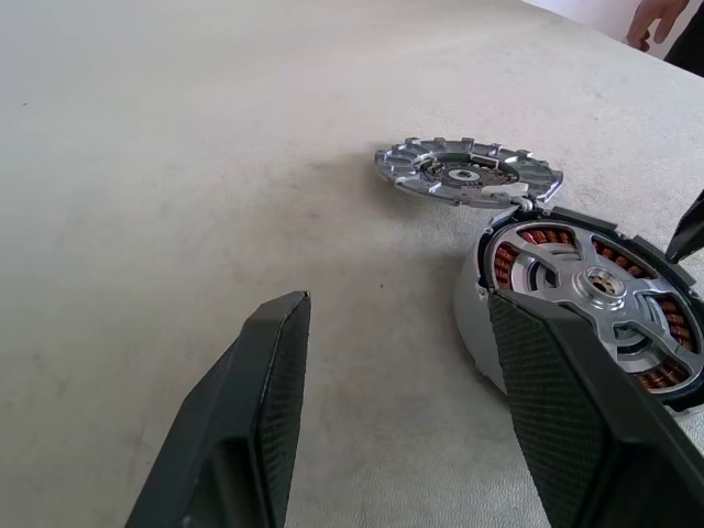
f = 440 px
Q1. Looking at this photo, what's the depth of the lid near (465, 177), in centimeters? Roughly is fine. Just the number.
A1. 21

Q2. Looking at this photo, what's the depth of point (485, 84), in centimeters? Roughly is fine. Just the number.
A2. 33

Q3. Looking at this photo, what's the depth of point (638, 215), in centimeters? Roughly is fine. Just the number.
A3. 24

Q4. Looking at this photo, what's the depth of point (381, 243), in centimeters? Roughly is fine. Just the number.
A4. 20

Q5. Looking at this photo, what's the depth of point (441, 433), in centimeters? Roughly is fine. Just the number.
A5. 14

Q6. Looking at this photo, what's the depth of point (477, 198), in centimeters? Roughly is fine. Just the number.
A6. 19

